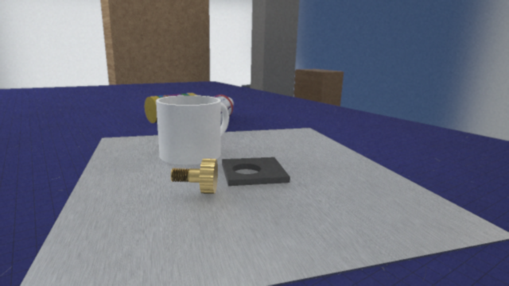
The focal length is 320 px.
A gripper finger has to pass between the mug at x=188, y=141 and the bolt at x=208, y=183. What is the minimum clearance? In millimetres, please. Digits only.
71
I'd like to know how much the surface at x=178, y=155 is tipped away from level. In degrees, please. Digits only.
90
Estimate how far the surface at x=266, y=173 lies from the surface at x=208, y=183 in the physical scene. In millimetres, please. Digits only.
86
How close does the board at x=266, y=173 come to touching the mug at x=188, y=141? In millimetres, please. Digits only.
20
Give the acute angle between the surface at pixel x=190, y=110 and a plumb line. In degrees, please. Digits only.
0
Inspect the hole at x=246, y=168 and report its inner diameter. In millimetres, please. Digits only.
37
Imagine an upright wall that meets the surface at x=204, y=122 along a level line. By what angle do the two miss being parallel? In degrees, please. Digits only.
0
